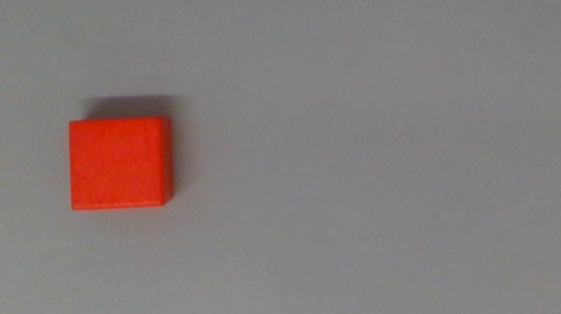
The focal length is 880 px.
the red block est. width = 4.6cm
